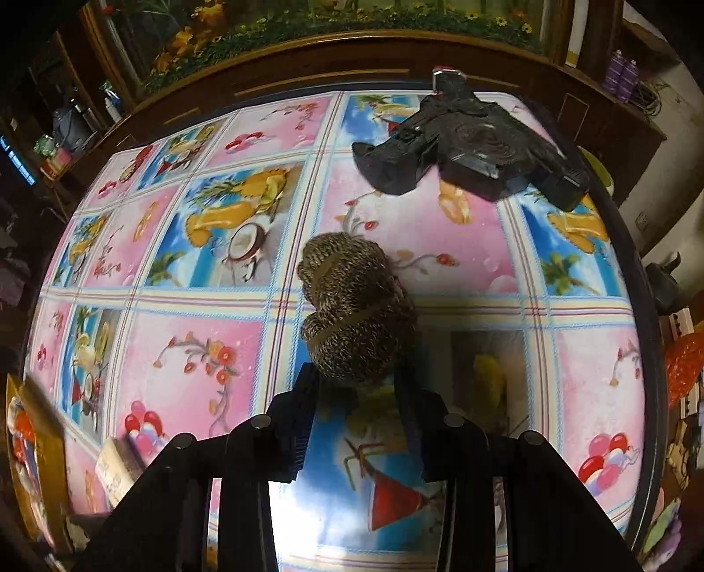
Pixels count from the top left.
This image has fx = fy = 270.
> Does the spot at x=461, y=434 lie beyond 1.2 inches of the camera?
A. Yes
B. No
A
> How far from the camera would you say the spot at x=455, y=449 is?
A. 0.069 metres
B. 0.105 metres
A
